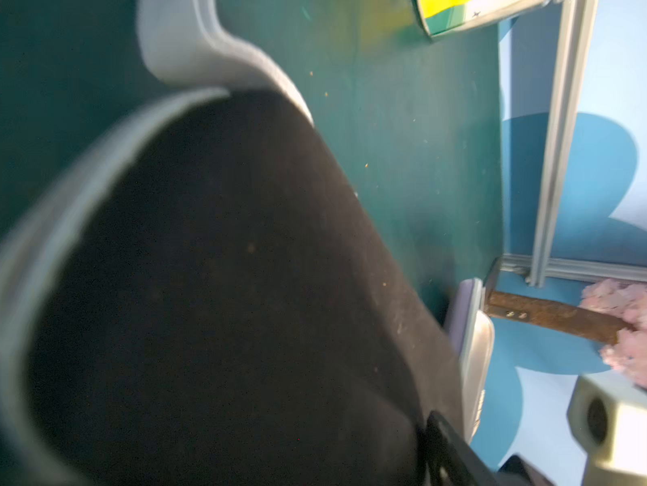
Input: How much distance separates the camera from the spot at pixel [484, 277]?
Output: Estimated at 0.515 m.
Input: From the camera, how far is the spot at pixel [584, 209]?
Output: 0.506 m from the camera.
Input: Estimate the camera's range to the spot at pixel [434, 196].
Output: Its depth is about 0.245 m.
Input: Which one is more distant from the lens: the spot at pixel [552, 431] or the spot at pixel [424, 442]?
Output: the spot at pixel [552, 431]
